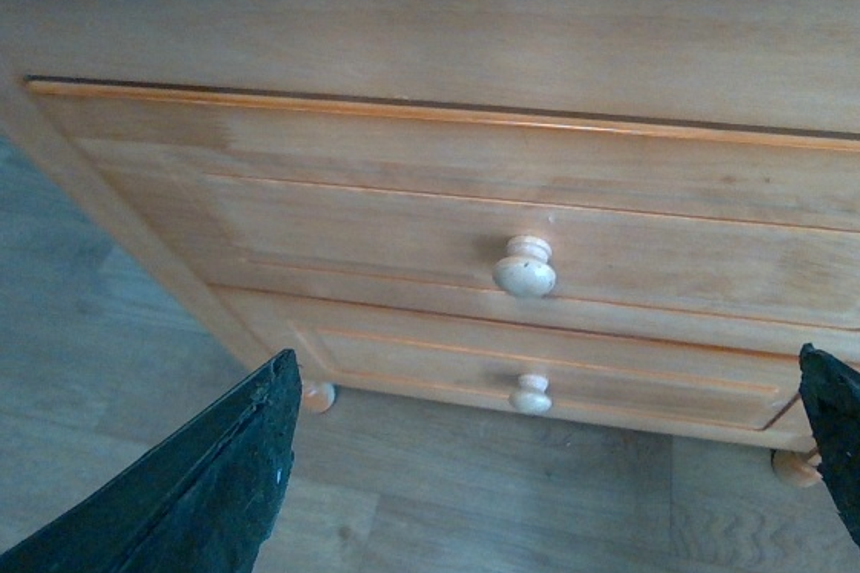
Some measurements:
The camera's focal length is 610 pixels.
distance from fingertips to the knob at column 523, row 267? Tell me briefly. Answer: I estimate 131mm.
